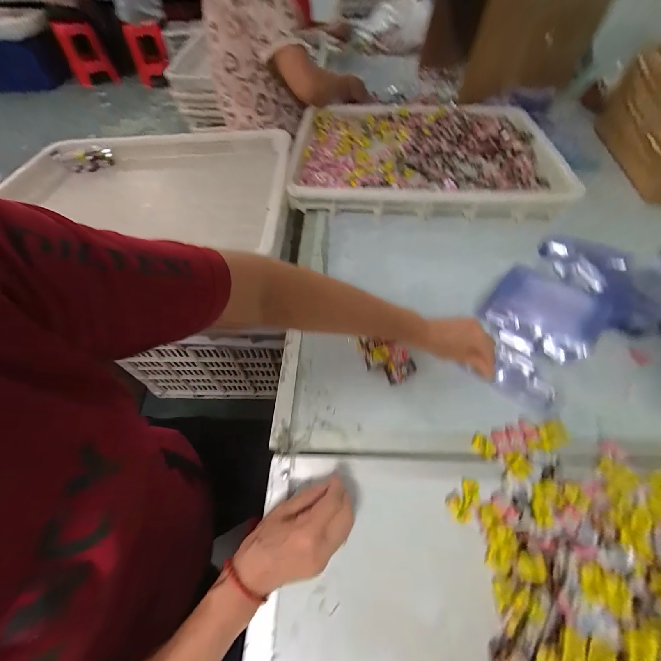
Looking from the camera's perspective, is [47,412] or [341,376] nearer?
[47,412]

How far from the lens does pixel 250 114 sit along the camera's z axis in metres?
0.861

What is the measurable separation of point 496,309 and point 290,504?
388 millimetres

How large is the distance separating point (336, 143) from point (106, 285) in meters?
0.793

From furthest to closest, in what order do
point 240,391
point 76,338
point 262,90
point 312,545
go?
point 240,391
point 262,90
point 312,545
point 76,338

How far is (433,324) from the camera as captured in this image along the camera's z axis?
0.366 meters

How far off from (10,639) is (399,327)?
0.372 m

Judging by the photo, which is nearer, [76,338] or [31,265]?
[31,265]

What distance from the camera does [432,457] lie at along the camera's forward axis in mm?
361

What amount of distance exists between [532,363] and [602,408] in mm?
119

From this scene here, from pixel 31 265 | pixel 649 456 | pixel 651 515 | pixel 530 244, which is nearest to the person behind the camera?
pixel 31 265

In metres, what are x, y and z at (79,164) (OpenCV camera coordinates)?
(-0.649, -0.427, 0.744)

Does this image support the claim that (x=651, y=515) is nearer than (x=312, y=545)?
No

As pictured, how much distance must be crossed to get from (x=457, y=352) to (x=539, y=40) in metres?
1.258

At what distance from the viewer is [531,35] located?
3.046 feet

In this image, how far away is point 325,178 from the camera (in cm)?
67.3

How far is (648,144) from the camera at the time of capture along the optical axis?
35.89 inches

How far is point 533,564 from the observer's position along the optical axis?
0.281m

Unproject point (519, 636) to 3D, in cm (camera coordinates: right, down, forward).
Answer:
(16.9, 27.3, 25.8)

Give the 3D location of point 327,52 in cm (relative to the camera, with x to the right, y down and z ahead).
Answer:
(-1.7, -135.0, 140.1)

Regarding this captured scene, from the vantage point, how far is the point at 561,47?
1.006 m

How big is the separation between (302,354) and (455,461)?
0.812 feet

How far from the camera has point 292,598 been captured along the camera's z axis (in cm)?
29.0
